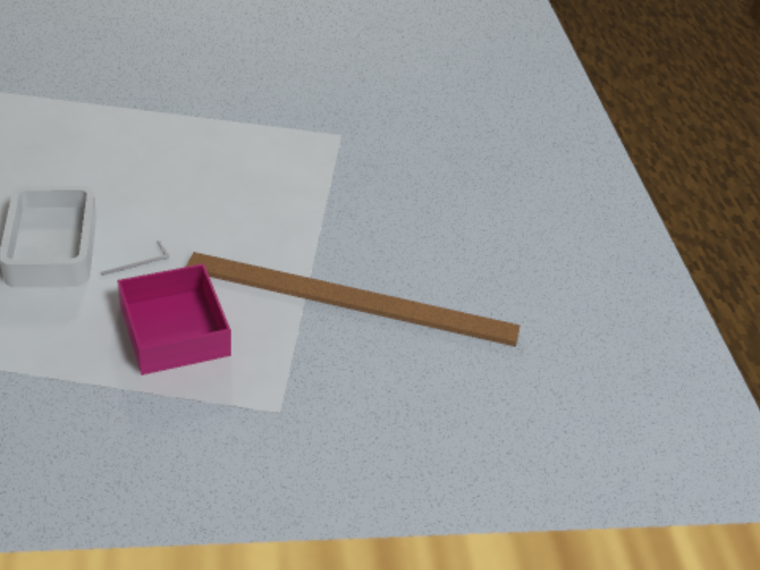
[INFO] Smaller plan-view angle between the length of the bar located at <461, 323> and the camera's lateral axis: 13°
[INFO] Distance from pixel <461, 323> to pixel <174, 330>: 233 mm
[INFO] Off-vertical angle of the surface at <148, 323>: 90°
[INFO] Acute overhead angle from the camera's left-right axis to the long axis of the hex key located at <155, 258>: 29°
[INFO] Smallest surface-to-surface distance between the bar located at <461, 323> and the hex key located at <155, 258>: 19 mm
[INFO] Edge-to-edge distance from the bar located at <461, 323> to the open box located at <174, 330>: 15 mm
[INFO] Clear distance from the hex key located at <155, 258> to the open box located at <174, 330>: 40 mm
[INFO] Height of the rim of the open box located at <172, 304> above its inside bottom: 27 mm
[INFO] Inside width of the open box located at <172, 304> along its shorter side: 68 mm
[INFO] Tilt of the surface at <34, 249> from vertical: 90°
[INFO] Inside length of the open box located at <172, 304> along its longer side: 76 mm
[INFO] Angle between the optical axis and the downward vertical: 47°
